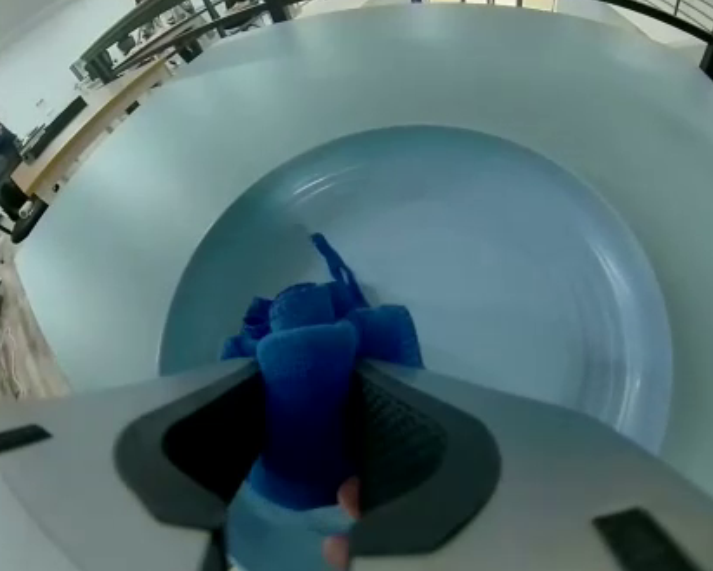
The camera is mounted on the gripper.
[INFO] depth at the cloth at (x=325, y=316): 4.2 in
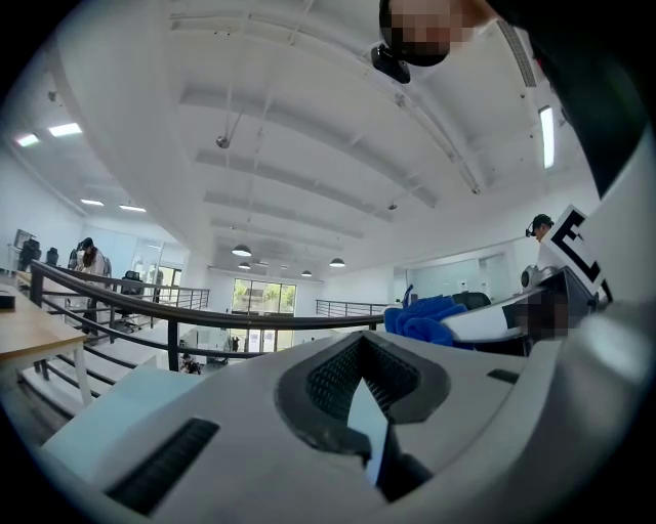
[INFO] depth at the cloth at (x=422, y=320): 5.7 in
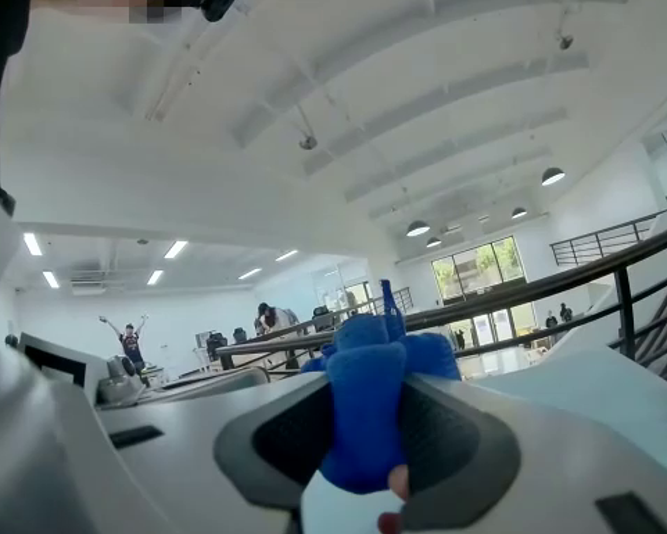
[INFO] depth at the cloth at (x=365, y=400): 3.2 in
